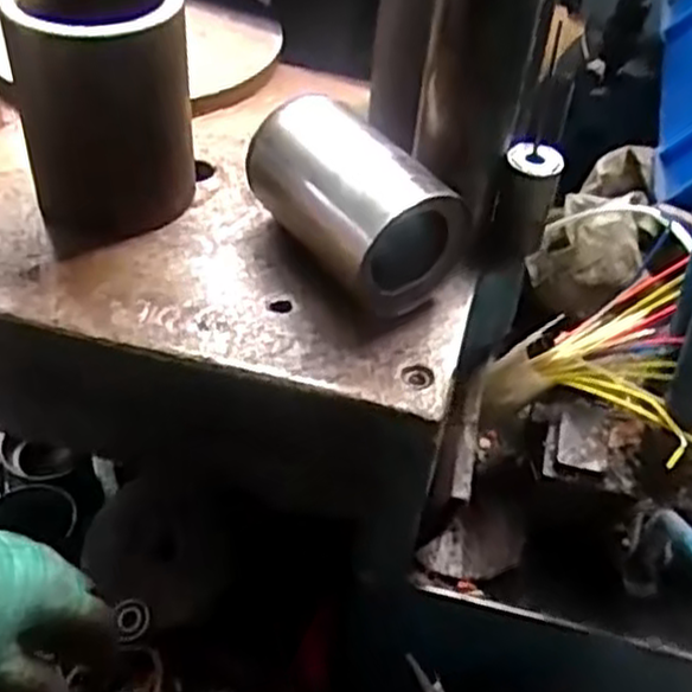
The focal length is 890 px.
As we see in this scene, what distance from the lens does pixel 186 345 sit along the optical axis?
0.554m

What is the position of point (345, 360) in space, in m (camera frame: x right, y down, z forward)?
(0.000, 0.009, 0.552)

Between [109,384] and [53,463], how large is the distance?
0.368 m

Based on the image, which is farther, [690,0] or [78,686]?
[690,0]

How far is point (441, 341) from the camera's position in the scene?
56.8cm

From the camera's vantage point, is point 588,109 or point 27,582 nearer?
point 27,582

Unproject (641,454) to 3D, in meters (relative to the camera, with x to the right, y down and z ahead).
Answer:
(0.203, 0.074, 0.611)

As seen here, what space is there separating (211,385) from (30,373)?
149mm

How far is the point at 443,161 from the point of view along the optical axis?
60.4 centimetres

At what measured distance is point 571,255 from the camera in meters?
0.749

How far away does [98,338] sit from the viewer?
55.9 centimetres

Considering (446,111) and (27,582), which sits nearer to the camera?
(27,582)

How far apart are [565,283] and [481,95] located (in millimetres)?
227

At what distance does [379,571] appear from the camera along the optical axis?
2.101 ft

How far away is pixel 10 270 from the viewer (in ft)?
1.937

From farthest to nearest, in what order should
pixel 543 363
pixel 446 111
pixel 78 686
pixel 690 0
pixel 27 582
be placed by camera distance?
pixel 690 0, pixel 78 686, pixel 543 363, pixel 446 111, pixel 27 582

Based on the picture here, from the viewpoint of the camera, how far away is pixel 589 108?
3.009 ft

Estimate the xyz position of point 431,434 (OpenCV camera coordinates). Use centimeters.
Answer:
(5.2, 5.4, 54.2)

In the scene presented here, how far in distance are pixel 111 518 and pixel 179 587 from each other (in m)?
0.092

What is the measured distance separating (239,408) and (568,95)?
51.6 cm

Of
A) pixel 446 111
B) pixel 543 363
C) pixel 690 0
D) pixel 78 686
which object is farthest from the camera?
pixel 690 0

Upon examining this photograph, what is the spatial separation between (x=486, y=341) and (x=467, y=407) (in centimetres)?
6.3

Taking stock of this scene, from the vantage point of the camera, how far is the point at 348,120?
612 mm
